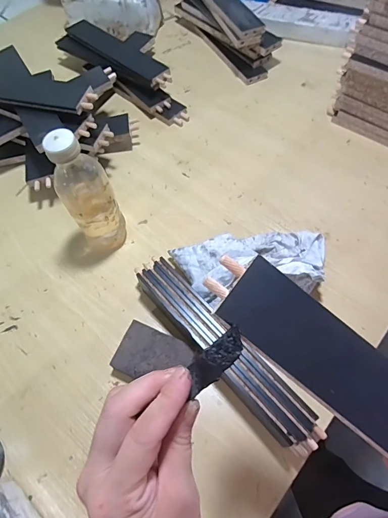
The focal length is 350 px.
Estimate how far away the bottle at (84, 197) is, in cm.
50.5
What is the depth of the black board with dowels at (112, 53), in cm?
74.6
